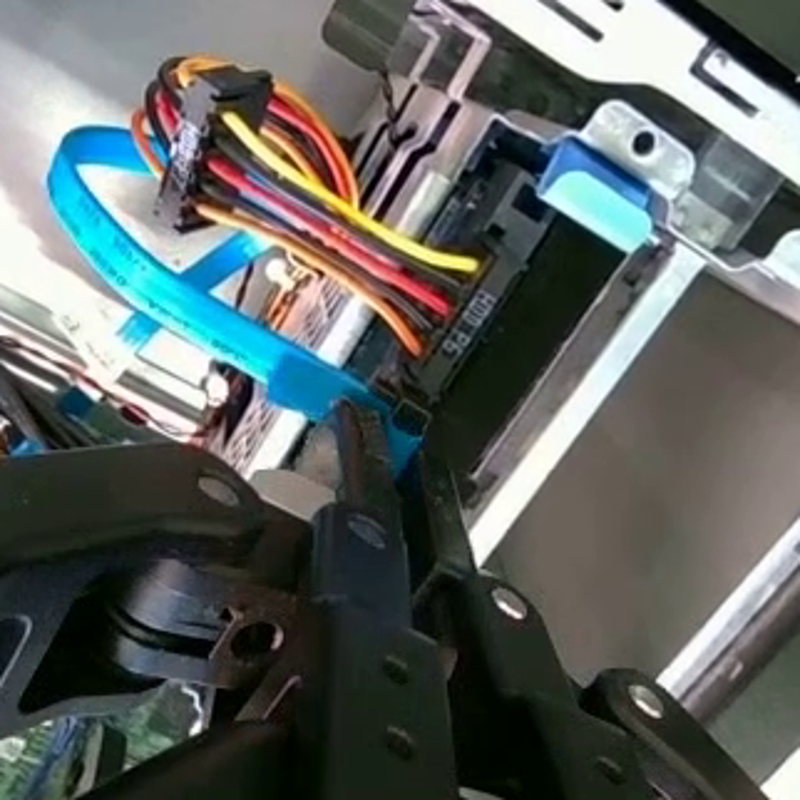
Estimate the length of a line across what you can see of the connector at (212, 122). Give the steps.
Actual size: about 2.5 cm
Edges: (160, 217), (243, 69)
Size in pixels = sqrt((243 - 160)^2 + (217 - 69)^2) = 170 px
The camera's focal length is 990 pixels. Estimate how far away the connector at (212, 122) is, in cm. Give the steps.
Distance from the camera = focal length * actual size / size in pixels = 990 * 2.5 / 170 = 14.6 cm
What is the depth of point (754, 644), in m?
0.16
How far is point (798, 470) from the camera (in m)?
0.19
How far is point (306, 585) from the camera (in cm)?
11.3
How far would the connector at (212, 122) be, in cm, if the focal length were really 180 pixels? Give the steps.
Distance from the camera = focal length * actual size / size in pixels = 180 * 2.5 / 170 = 2.6 cm
